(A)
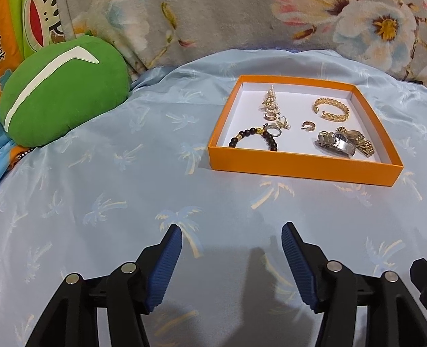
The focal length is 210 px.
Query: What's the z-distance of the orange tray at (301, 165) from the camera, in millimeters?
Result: Close to 180 millimeters.
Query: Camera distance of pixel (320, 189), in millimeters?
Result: Depth: 176 millimeters.
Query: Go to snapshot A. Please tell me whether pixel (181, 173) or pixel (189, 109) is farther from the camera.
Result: Pixel (189, 109), I'd say.
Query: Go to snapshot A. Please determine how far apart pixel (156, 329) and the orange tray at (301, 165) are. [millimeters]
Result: About 181 millimeters, straight-line.
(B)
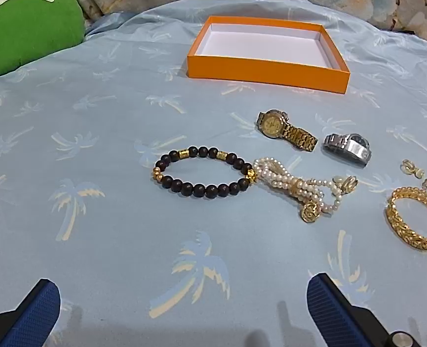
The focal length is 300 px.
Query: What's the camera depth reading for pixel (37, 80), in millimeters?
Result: 385 millimeters, roughly.
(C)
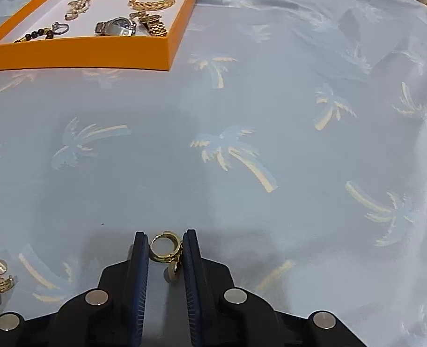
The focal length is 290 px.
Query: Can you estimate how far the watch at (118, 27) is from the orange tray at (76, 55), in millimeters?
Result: They're about 52 millimeters apart.
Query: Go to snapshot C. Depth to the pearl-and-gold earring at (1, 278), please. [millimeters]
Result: About 104 millimeters.
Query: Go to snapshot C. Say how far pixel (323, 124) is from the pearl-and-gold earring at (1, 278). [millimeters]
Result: Roughly 211 millimeters in a straight line.
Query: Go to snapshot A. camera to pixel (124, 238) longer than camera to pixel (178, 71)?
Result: No.
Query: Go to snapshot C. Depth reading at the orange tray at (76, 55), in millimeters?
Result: The depth is 208 millimeters.
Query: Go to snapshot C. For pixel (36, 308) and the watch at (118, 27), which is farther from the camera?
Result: It's the watch at (118, 27).
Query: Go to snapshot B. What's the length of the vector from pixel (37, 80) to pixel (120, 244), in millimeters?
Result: ~351 millimeters
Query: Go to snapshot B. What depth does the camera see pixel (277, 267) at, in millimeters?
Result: Looks like 160 millimeters.
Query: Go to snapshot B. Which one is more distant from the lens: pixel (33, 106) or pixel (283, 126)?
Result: Pixel (33, 106) is the more distant one.
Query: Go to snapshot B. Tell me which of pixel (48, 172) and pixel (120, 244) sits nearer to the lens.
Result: Closer: pixel (120, 244)
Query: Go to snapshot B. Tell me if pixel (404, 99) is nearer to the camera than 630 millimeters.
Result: Yes.
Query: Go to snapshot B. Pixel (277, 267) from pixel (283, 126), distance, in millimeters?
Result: 137 millimeters or so.
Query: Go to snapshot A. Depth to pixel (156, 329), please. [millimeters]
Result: Depth: 104 millimeters.
